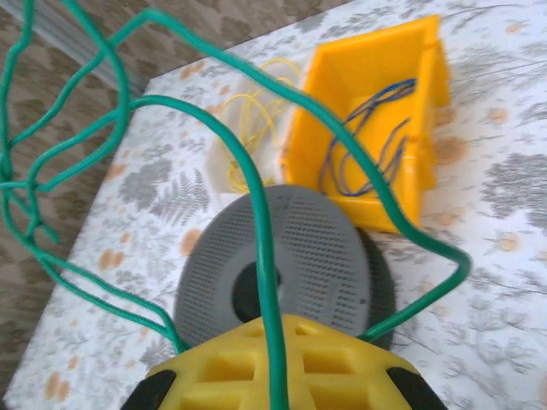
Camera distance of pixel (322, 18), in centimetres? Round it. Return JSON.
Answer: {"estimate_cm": 50}
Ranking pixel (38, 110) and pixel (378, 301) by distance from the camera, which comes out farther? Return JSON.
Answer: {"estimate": "pixel (38, 110)"}
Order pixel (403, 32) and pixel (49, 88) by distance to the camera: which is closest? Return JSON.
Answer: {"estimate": "pixel (403, 32)"}
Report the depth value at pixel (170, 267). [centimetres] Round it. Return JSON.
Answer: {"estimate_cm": 46}
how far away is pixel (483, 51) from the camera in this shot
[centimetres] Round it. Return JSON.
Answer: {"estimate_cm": 33}
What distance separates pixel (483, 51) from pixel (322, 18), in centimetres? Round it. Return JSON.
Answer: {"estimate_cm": 26}
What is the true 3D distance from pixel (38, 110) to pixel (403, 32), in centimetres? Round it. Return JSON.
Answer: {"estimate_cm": 72}
